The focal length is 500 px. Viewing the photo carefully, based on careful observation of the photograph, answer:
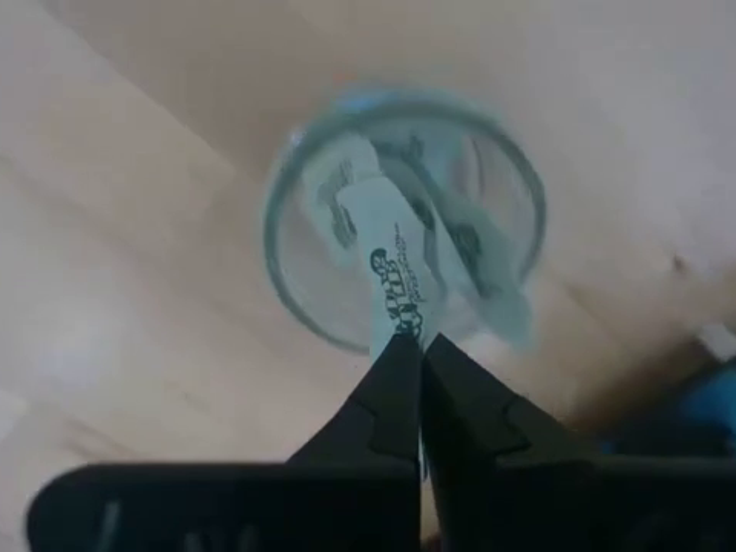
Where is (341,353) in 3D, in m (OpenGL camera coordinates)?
(-0.011, -0.031, -0.200)

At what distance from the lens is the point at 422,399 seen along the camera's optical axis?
0.081m

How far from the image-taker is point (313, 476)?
34 mm

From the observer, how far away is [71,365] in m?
0.193

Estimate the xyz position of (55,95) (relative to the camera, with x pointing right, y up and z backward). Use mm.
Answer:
(-91, 52, -141)

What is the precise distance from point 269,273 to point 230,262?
0.56 inches

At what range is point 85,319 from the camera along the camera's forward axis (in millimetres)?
182

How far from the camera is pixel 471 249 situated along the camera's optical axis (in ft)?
0.413

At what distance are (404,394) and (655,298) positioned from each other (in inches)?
6.54

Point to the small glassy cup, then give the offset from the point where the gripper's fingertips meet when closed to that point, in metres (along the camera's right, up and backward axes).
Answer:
[315, 273], offset (-0.027, 0.019, -0.070)

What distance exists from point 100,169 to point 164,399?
0.328 ft

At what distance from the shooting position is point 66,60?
0.448ft

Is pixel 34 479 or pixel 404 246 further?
pixel 34 479

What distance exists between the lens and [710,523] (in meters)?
0.036

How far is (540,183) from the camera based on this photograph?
0.554 feet

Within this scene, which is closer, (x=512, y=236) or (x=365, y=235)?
(x=365, y=235)

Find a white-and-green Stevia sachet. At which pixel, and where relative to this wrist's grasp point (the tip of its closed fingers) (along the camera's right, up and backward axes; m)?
(390,276), offset (-0.003, 0.018, -0.002)

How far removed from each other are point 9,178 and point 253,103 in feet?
0.267

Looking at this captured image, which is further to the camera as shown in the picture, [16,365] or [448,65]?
[16,365]
